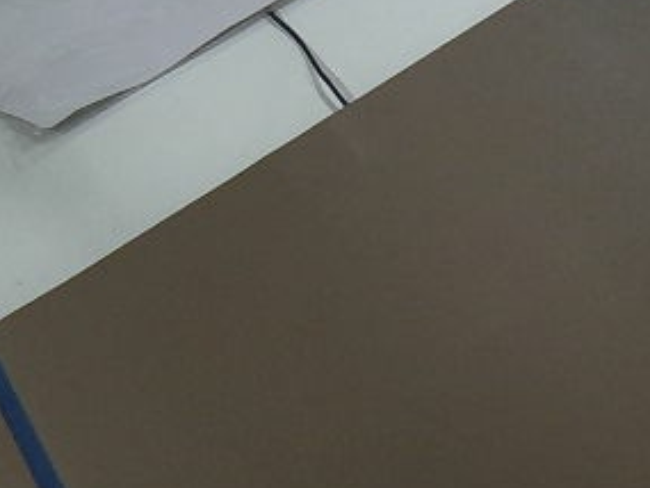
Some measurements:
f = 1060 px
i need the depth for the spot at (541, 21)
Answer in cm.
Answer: 58.4cm
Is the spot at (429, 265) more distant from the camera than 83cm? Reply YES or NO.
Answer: NO
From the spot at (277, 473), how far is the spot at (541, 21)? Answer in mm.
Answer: 286mm
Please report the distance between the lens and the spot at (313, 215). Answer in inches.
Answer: 21.7in
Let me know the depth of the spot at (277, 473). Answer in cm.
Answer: 47.9cm
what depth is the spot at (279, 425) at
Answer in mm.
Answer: 491mm
